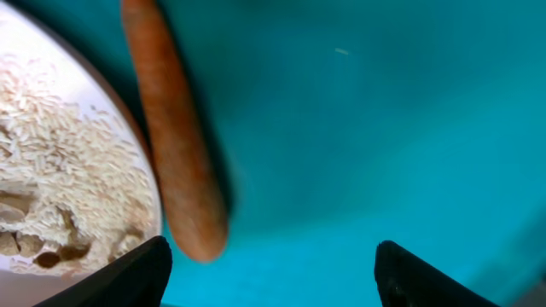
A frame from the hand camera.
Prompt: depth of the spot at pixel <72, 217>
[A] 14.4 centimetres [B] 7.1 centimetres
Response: A

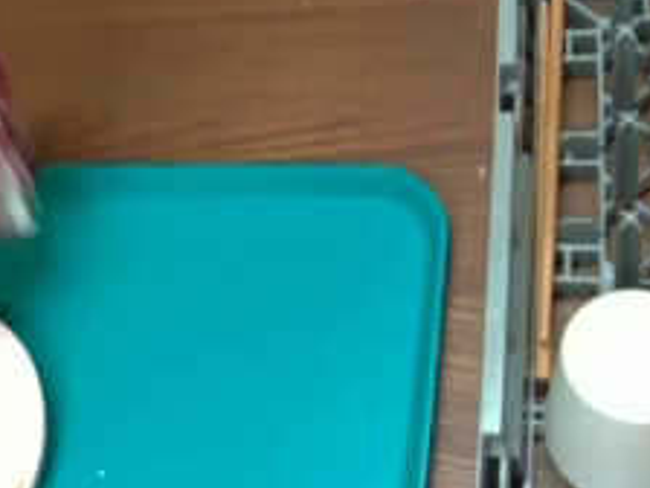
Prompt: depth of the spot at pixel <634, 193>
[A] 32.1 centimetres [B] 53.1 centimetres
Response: B

